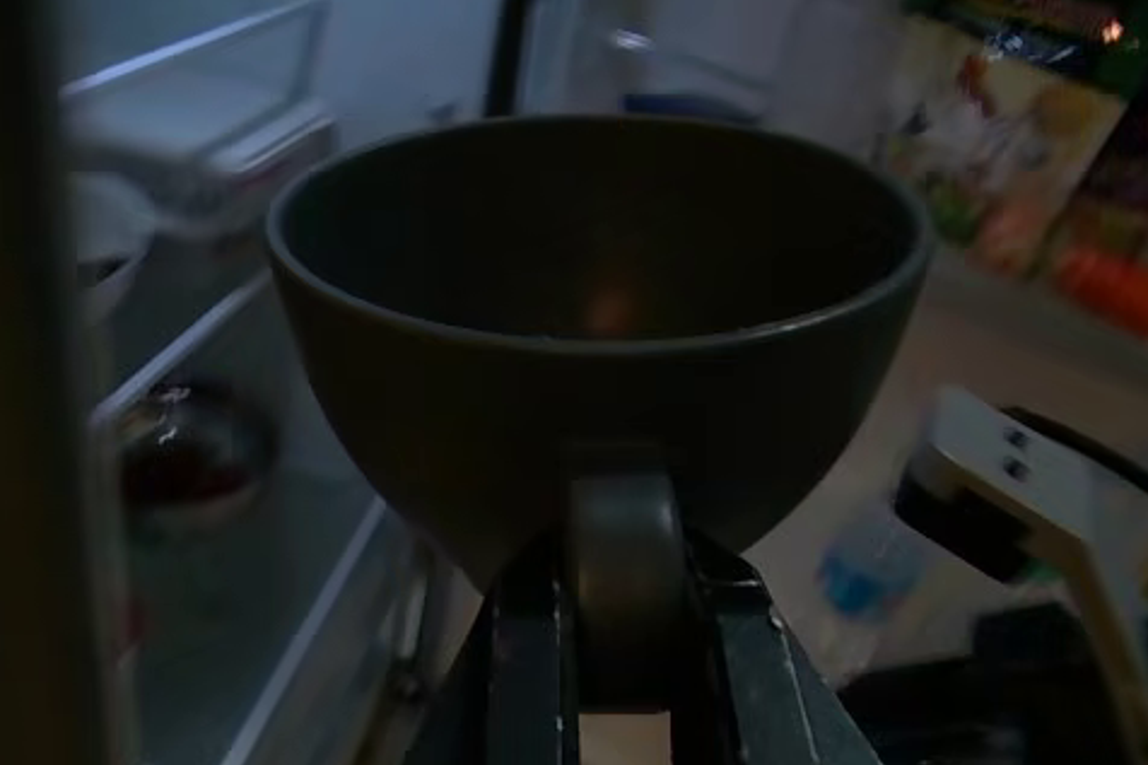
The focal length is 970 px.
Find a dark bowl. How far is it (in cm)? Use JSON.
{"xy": [526, 298], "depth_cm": 19.3}
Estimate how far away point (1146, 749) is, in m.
0.242
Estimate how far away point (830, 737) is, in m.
0.073
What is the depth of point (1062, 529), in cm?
22.5
